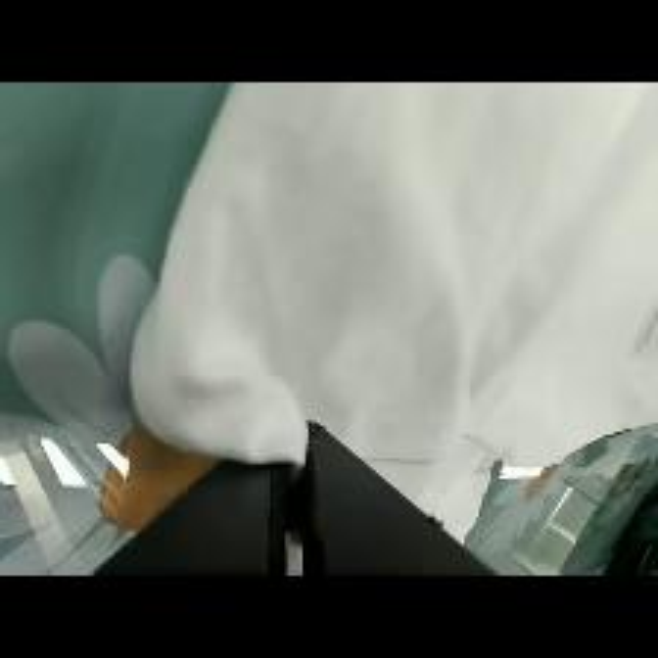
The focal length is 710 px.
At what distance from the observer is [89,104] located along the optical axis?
0.111m

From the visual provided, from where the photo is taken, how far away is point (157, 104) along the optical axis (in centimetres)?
12.0

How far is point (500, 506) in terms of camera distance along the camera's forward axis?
391 mm

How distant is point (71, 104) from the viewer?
0.109 meters
